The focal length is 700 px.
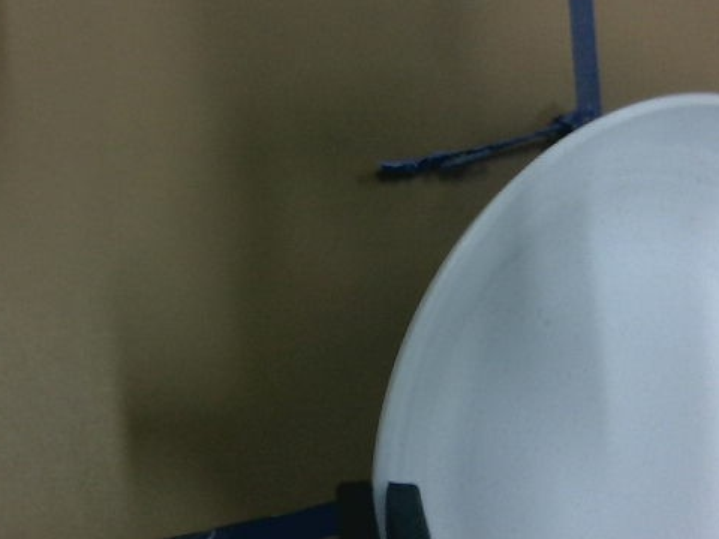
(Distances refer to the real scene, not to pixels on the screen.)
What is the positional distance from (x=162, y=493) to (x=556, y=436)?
0.366 feet

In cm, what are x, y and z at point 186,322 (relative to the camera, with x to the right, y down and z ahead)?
(-4.8, 1.5, 19.2)

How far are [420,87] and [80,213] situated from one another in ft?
0.35

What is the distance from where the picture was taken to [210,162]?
0.631 feet

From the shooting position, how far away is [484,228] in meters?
0.18

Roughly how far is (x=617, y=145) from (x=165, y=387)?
13.9 cm

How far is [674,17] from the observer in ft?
0.81

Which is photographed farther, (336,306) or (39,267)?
(336,306)

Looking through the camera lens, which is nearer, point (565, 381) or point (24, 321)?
point (24, 321)

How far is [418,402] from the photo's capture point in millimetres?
181

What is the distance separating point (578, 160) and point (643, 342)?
61mm

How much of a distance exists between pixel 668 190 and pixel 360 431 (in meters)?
0.11

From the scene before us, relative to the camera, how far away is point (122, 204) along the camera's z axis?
18.5cm

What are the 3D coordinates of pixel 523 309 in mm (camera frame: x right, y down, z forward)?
(45, 11, 193)

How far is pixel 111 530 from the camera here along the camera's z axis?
0.613ft

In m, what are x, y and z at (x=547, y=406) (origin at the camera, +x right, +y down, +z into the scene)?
(0.053, 0.038, 0.199)

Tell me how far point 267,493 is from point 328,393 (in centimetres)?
3.4

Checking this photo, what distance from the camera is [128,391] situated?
0.19 m

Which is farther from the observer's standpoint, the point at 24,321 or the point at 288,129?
the point at 288,129

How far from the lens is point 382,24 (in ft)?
0.69

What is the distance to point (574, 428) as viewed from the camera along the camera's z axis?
0.20m
